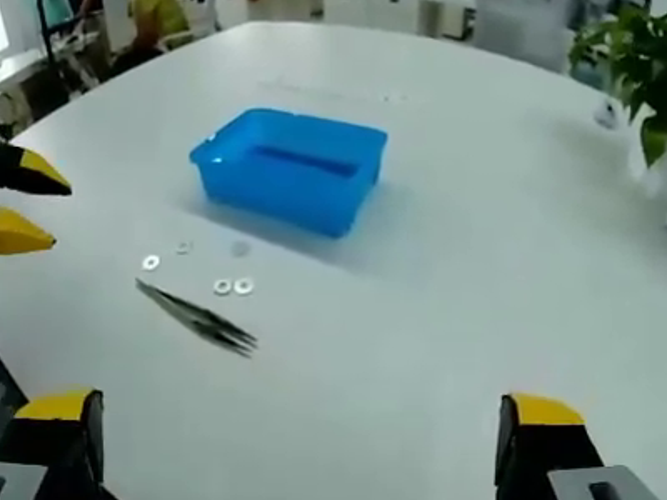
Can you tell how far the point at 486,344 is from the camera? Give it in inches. roughly 10 inches
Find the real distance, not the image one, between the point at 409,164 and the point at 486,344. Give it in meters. roughly 0.23 meters
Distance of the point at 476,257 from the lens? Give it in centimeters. roughly 30 centimeters
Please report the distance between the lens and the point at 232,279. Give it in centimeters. roughly 28 centimeters
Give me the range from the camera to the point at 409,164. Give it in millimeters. roughly 401 millimeters
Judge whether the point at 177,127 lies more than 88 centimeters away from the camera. no
